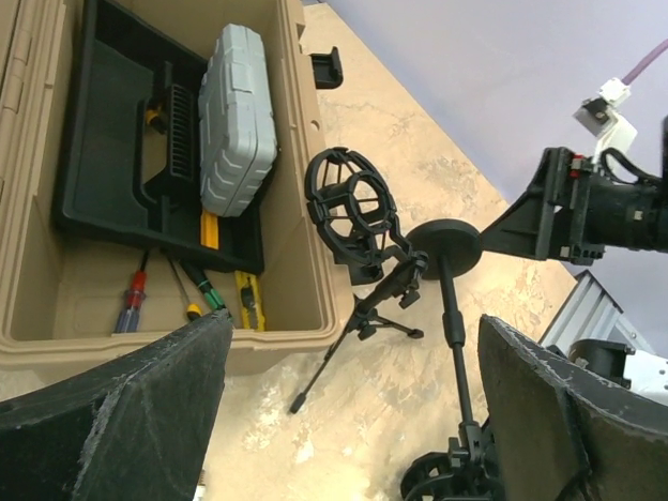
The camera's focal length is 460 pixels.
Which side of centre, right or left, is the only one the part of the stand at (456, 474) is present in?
right
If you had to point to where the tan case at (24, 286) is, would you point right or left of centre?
left
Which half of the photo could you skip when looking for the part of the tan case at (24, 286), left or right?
right
